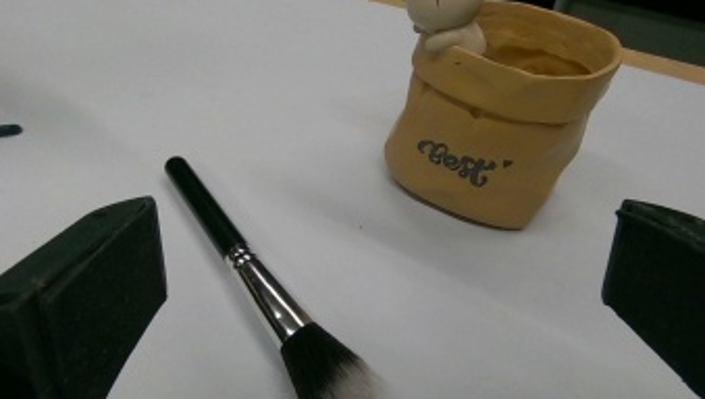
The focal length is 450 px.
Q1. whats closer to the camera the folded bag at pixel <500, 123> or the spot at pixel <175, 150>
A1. the folded bag at pixel <500, 123>

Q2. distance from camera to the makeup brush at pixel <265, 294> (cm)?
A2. 16.2 centimeters

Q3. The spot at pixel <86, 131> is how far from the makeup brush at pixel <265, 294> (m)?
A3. 0.163 meters

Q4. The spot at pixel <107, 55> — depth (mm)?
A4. 319 millimeters

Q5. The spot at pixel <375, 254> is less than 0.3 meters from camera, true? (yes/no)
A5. yes

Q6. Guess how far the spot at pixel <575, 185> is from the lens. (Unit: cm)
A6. 23.4 centimeters

